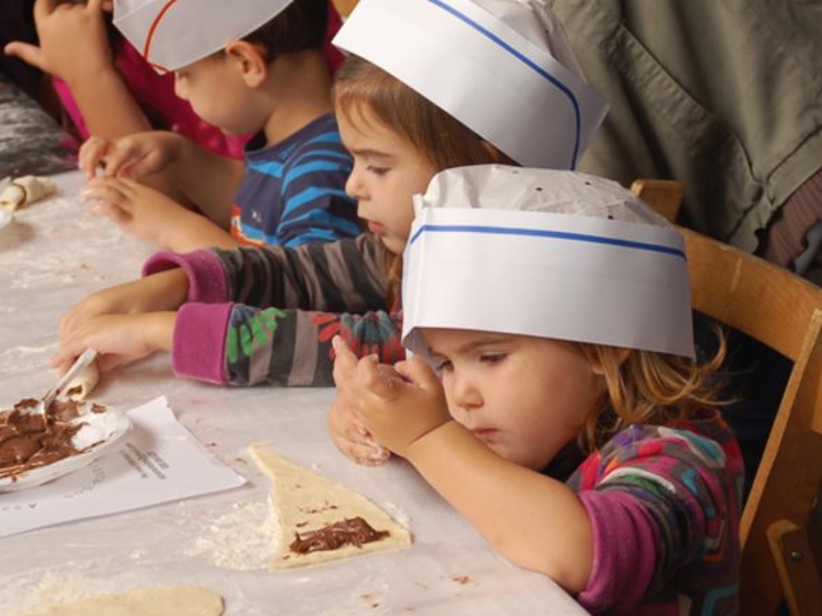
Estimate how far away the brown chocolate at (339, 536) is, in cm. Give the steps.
Edge pixels: (289, 544), (389, 531)
Physical span ~ 7.6 cm
Span in pixels = sqrt((389 - 289)**2 + (544 - 531)**2) = 101 px
Focal length ~ 1490 px
Depth = focal length * physical span / span in pixels = 1490 * 7.6 / 101 = 112.1 cm
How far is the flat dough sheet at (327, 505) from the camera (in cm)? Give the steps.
Edge pixels: (249, 448), (411, 543)
Physical span ~ 14.9 cm
Span in pixels = sqrt((411 - 249)**2 + (543 - 448)**2) = 188 px
Depth = focal length * physical span / span in pixels = 1490 * 14.9 / 188 = 118.1 cm
